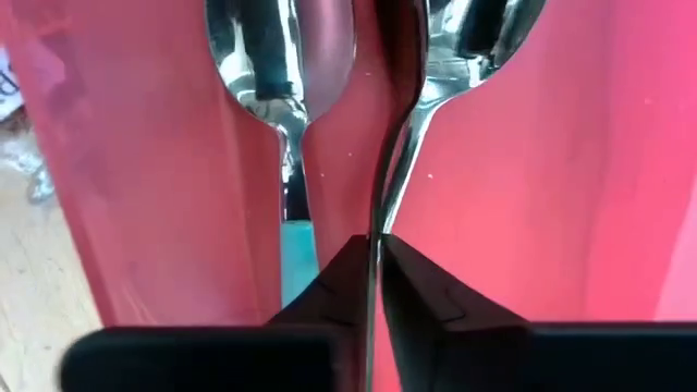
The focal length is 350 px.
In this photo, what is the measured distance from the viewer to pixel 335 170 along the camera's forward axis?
11.5 centimetres

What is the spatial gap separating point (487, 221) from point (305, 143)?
73mm

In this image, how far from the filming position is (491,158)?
4.84 inches

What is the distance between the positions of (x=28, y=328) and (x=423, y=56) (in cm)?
16.4

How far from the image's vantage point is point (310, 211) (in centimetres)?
12.0

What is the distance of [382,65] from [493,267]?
88mm

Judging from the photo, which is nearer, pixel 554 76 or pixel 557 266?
pixel 554 76

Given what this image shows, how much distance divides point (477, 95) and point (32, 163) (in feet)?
0.464

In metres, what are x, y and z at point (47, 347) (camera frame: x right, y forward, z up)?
(-0.111, 0.130, -0.057)

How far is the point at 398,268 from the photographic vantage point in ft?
0.284

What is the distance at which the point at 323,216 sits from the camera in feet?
0.395

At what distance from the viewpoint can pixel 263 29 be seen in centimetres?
8.9

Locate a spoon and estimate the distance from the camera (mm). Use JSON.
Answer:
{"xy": [405, 143], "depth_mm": 112}

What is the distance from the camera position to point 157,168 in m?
0.112

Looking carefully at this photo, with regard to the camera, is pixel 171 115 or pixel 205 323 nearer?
pixel 171 115

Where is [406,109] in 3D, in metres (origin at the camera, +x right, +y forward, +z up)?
(0.018, 0.109, 0.026)

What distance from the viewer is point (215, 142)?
0.111m

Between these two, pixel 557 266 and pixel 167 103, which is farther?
pixel 557 266
